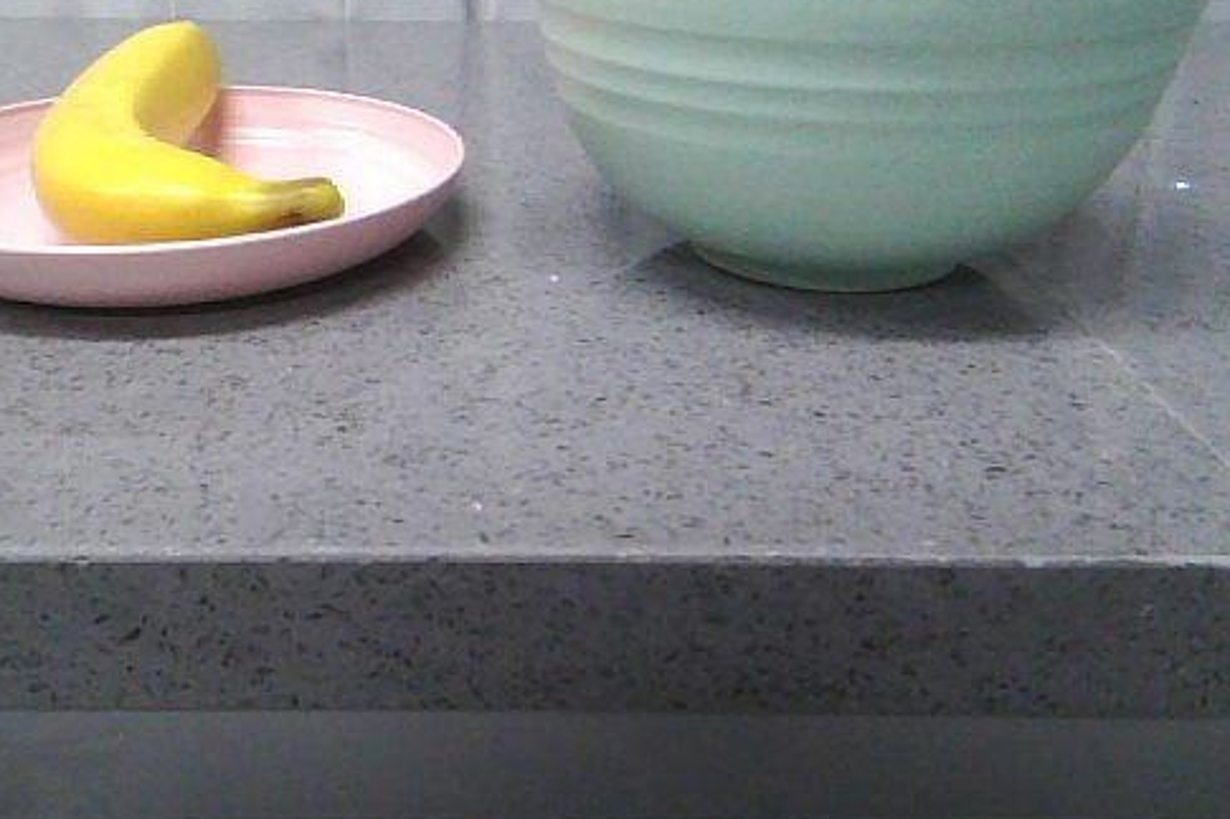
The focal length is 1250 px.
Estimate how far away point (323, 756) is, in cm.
29.4
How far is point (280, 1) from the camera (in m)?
0.832
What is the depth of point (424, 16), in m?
0.835
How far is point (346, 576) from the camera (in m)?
0.252
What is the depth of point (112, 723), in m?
0.290
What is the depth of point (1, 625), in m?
0.258
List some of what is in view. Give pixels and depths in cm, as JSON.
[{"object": "yellow banana", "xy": [112, 161], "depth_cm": 35.8}, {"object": "green bowl", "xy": [797, 100], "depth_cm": 30.8}]
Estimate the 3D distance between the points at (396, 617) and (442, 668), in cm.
1.5
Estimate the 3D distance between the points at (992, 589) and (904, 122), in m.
0.118
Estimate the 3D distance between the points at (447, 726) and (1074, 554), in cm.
14.2
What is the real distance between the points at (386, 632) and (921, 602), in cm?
10.9
